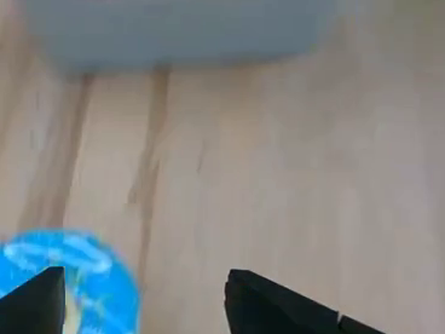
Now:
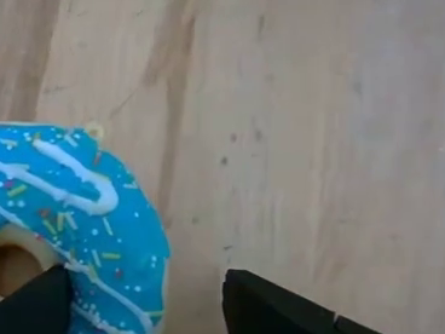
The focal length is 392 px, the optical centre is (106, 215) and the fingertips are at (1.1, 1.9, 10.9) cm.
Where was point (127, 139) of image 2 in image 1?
[119, 235]
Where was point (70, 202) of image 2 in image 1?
[83, 266]
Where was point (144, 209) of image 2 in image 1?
[123, 274]
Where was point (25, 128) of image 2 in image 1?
[59, 231]
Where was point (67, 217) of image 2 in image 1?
[80, 278]
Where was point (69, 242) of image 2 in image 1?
[83, 288]
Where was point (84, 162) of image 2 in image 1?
[89, 249]
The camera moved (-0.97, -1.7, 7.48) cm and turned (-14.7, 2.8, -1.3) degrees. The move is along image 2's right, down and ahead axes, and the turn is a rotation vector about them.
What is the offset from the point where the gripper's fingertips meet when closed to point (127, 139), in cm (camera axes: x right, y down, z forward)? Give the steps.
In image 1: (119, 235)
Lens distortion: small
With the camera's turn undone = (119, 235) rotated by (14.7, -2.8, 1.3) degrees = (100, 133)
Parallax in x = 100 - 127 = -27 px
Pixels from centre = 100 - 106 = -6 px
Depth = (focal length * move right - pixels from centre * move ahead) / parallax = (392 * (-0.97) - (-6) * 7.48) / (-27) = (-380.24 - (-44.88)) / (-27) = -335.36 / (-27) = 12.4 cm
Right of the camera = (x - centre x) * depth / focal length = (127 - 106) * 12.4 / 392 = 0.7 cm
Down from the camera = (y - centre y) * depth / focal length = (139 - 215) * 12.4 / 392 = -2.4 cm
From the fingertips = (right, down, depth) - fingertips = (0.7, -2.4, 12.4) - (1.1, 1.9, 10.9) = (-0.4, -4.3, 1.5) cm
Between the fingers? no
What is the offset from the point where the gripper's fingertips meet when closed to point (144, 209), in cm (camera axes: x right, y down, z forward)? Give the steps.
In image 1: (123, 274)
Lens distortion: small
With the camera's turn undone = (123, 274) rotated by (14.7, -2.8, 1.3) degrees = (103, 173)
Parallax in x = 103 - 144 = -41 px
Pixels from centre = 103 - 106 = -3 px
Depth = (focal length * move right - pixels from centre * move ahead) / parallax = (392 * (-0.97) - (-3) * 7.48) / (-41) = (-380.24 - (-22.44)) / (-41) = -357.8 / (-41) = 8.7 cm
Right of the camera = (x - centre x) * depth / focal length = (144 - 106) * 8.7 / 392 = 0.8 cm
Down from the camera = (y - centre y) * depth / focal length = (209 - 215) * 8.7 / 392 = -0.1 cm
From the fingertips = (right, down, depth) - fingertips = (0.8, -0.1, 8.7) - (1.1, 1.9, 10.9) = (-0.3, -2.0, -2.2) cm
Between the fingers? no
